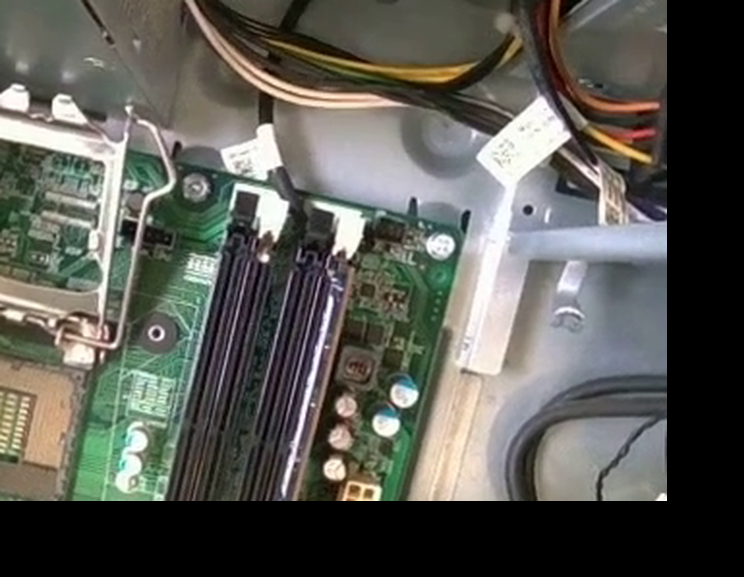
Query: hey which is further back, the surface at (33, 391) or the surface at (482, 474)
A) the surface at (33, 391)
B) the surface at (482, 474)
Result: B) the surface at (482, 474)
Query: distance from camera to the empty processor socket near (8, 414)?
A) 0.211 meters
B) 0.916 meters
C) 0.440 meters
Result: A) 0.211 meters
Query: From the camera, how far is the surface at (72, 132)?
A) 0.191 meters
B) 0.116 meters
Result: A) 0.191 meters
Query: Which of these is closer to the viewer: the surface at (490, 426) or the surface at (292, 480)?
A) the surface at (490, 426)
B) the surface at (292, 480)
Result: B) the surface at (292, 480)
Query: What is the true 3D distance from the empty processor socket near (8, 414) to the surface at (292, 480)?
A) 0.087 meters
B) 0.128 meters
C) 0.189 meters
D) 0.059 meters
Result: A) 0.087 meters
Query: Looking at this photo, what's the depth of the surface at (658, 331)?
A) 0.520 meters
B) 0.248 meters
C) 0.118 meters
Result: B) 0.248 meters
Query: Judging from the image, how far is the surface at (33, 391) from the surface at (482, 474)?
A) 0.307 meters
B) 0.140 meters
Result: B) 0.140 meters
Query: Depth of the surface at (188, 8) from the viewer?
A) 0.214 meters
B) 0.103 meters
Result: A) 0.214 meters
